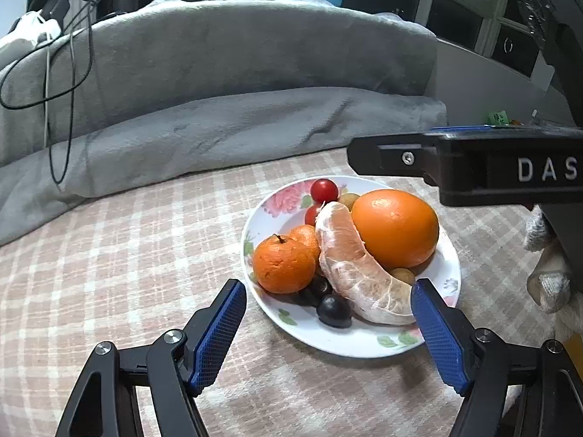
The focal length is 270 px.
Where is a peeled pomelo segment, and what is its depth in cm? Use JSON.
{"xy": [380, 298], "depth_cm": 16.3}
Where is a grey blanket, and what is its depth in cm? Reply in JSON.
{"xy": [217, 132], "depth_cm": 28.1}
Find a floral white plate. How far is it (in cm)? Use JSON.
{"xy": [280, 212], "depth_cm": 22.9}
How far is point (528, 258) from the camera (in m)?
0.262
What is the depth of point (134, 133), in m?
0.227
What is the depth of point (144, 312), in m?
0.160
